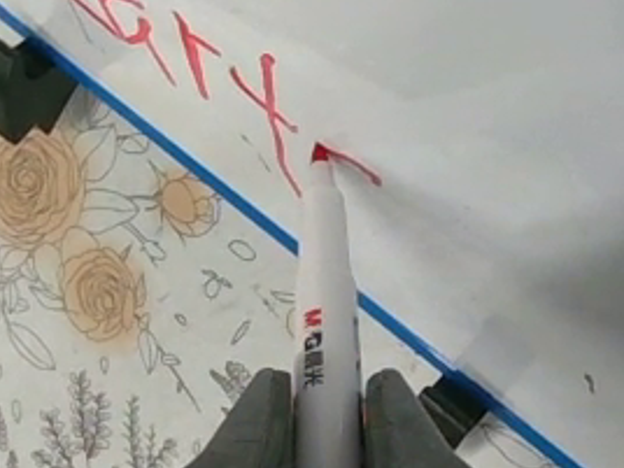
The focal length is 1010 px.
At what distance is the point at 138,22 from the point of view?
213 millimetres

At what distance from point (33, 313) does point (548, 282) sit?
0.607 ft

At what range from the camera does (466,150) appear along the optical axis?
0.155m

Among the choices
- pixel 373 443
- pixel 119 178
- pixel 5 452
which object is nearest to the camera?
pixel 373 443

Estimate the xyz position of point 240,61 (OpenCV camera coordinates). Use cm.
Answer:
(-1.3, -3.3, 19.3)

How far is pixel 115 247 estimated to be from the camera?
0.289 metres

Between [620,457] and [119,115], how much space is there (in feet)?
0.552

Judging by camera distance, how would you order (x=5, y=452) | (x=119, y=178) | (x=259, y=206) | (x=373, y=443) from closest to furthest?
(x=373, y=443)
(x=259, y=206)
(x=119, y=178)
(x=5, y=452)

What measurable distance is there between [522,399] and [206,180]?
0.318 ft

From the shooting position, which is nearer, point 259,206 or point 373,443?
point 373,443

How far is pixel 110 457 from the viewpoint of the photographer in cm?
29.1

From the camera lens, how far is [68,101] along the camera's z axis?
11.36 inches

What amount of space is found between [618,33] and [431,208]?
6.7cm

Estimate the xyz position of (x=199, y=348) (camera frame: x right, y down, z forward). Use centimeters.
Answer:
(-3.1, 3.2, 27.7)

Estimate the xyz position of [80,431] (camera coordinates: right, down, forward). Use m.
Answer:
(-0.068, 0.058, 0.296)

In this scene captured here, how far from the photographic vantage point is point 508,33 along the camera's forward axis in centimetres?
12.8

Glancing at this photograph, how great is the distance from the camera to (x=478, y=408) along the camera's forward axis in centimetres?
21.9

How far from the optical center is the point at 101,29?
0.763 ft

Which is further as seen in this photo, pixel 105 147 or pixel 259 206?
pixel 105 147

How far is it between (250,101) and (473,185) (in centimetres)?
5.9

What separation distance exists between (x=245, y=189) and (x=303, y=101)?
0.191 feet

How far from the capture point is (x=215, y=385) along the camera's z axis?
276 millimetres
